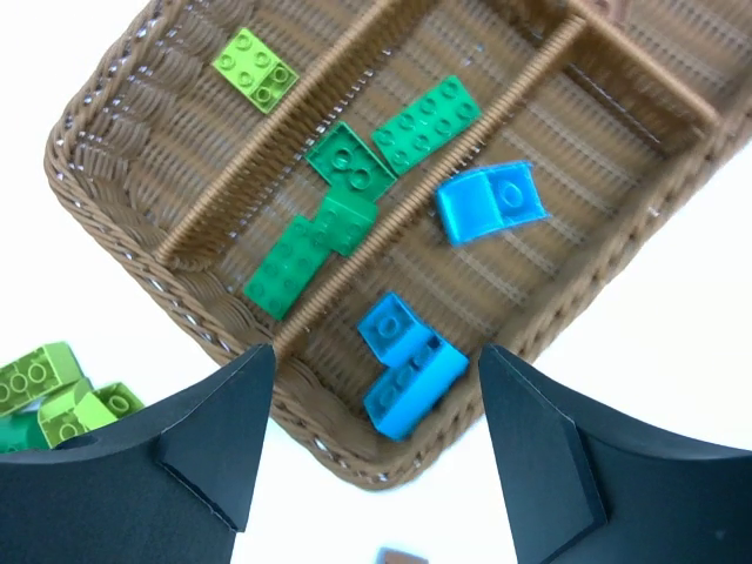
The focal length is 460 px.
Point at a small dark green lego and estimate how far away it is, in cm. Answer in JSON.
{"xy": [299, 253], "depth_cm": 29.6}
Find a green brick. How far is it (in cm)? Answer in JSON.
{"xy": [444, 111], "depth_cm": 28.2}
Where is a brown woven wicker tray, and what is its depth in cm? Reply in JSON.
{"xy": [625, 102], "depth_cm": 26.5}
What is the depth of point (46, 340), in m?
0.339
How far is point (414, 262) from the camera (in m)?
0.297
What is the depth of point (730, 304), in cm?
28.1
